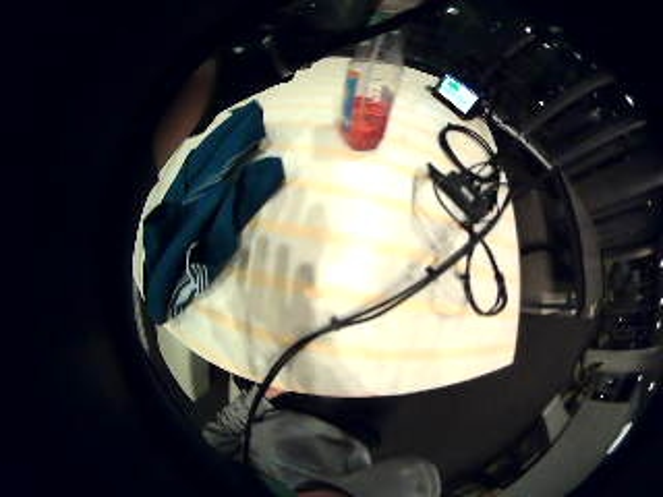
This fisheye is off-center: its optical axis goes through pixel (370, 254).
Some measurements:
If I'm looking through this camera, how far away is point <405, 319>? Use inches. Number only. 7.9
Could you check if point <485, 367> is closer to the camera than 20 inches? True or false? True
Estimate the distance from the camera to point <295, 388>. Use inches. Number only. 6.2
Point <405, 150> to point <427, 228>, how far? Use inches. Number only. 5.8
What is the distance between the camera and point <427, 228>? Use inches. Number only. 8.6
